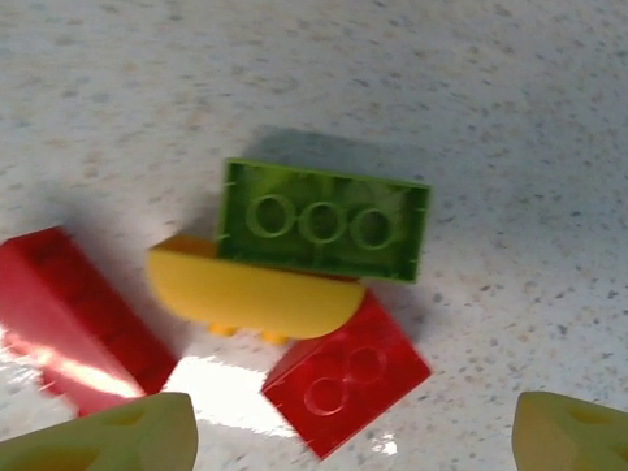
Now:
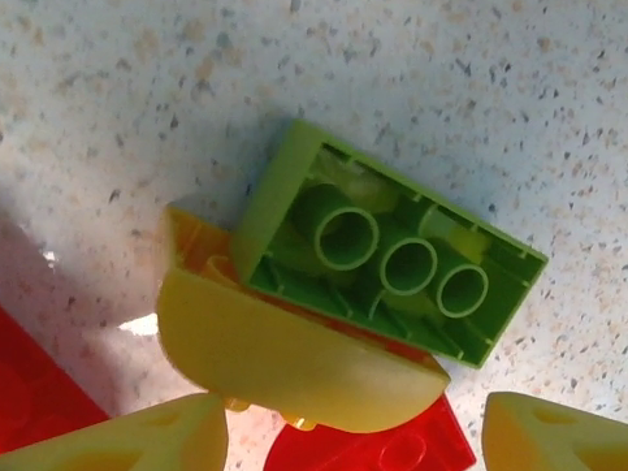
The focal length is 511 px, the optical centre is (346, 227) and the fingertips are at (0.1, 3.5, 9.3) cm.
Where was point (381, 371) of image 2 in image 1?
[318, 293]
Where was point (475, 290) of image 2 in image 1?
[385, 226]
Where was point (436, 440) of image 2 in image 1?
[392, 353]
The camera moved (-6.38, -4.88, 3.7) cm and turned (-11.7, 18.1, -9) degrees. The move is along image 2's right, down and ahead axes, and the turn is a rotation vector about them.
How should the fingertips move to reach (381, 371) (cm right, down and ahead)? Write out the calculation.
In image 1: (318, 293)
Lens distortion: small
With the camera's turn undone = (318, 293) rotated by (11.7, -18.1, 9) degrees = (146, 170)
Shift in x = 146 − 381 = -235 px
Pixels from centre = 146 − 346 = -200 px
Depth = (focal length × move right − pixels from centre × move ahead) / shift = (511 × (-6.38) − (-200) × 3.7) / (-235) = (-3260.18 − (-740)) / (-235) = -2520.18 / (-235) = 10.7 cm
Right of the camera = (x − centre x) × depth / focal length = (381 − 346) × 10.7 / 511 = 0.7 cm
Down from the camera = (y − centre y) × depth / focal length = (371 − 227) × 10.7 / 511 = 3.0 cm
From the fingertips = (right, down, depth) − fingertips = (0.7, 3.0, 10.7) − (0.1, 3.5, 9.3) = (0.6, -0.5, 1.4) cm
Is that point where the fingertips would close? maybe
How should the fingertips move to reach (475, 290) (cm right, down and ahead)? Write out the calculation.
In image 1: (385, 226)
Lens distortion: small
With the camera's turn undone = (385, 226) rotated by (11.7, -18.1, 9) degrees = (229, 112)
Shift in x = 229 − 475 = -246 px
Pixels from centre = 229 − 346 = -117 px
Depth = (focal length × move right − pixels from centre × move ahead) / shift = (511 × (-6.38) − (-117) × 3.7) / (-246) = (-3260.18 − (-432.9)) / (-246) = -2827.28 / (-246) = 11.5 cm
Right of the camera = (x − centre x) × depth / focal length = (475 − 346) × 11.5 / 511 = 2.9 cm
Down from the camera = (y − centre y) × depth / focal length = (290 − 227) × 11.5 / 511 = 1.4 cm
From the fingertips = (right, down, depth) − fingertips = (2.9, 1.4, 11.5) − (0.1, 3.5, 9.3) = (2.8, -2.1, 2.2) cm
Is that point where the fingertips would close? no
